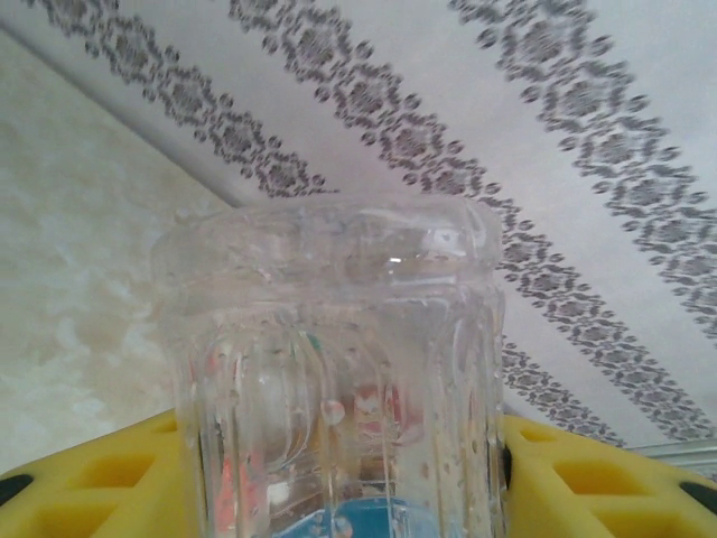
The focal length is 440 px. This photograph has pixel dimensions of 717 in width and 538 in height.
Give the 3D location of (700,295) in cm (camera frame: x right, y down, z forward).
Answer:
(38.4, 2.5, 47.9)

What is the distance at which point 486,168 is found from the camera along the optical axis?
0.421m

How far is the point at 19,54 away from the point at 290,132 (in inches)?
10.21

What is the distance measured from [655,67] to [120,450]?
413mm

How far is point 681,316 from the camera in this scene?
1.665 feet

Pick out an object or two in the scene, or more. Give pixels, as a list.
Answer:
- blue-capped bottle (336, 391)

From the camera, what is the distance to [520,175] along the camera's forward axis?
41.9 centimetres

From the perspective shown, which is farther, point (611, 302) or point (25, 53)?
point (611, 302)

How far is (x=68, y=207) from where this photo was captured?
0.383 meters

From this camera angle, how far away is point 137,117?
45.6 centimetres

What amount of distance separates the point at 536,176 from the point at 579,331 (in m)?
0.252

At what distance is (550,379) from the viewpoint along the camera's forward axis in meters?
0.655

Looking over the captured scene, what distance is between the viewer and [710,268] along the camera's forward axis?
45.0 centimetres

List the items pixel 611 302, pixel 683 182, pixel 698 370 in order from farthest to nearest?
pixel 698 370 > pixel 611 302 > pixel 683 182

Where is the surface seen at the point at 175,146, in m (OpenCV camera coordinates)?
(-0.190, -0.136, 0.473)

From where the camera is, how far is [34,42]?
41.6 cm

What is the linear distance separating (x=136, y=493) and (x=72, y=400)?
32.9cm

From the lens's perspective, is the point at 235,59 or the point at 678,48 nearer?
the point at 678,48
